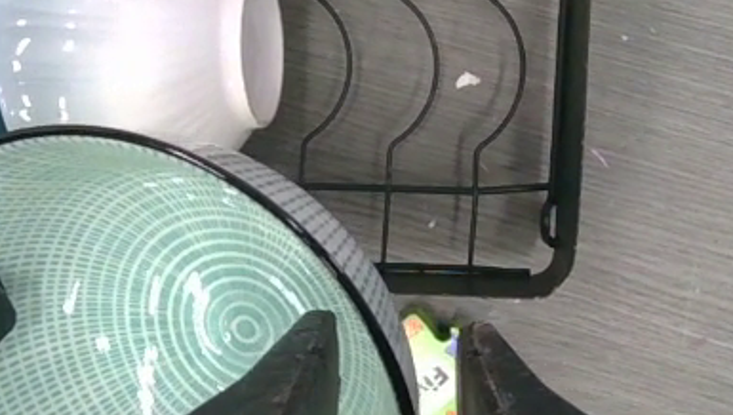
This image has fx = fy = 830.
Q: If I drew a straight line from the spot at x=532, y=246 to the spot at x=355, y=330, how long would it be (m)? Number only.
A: 0.213
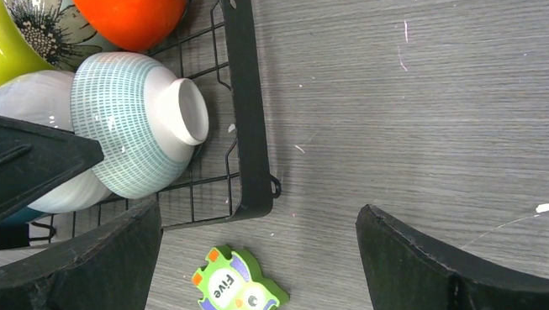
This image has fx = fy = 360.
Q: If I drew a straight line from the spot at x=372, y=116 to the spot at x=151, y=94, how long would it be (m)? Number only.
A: 0.154
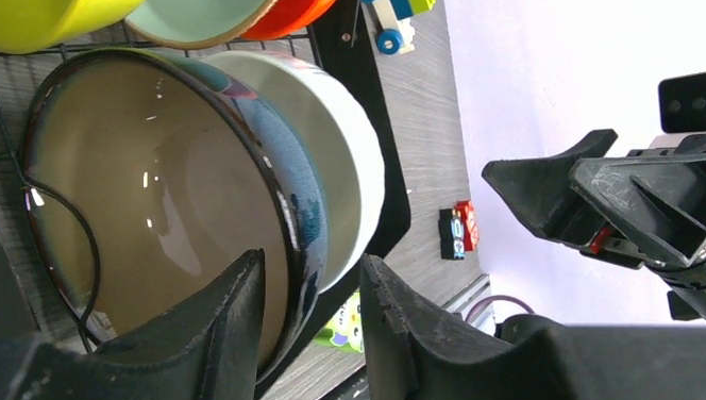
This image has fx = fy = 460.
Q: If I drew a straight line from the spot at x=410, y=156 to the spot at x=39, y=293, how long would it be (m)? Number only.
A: 0.457
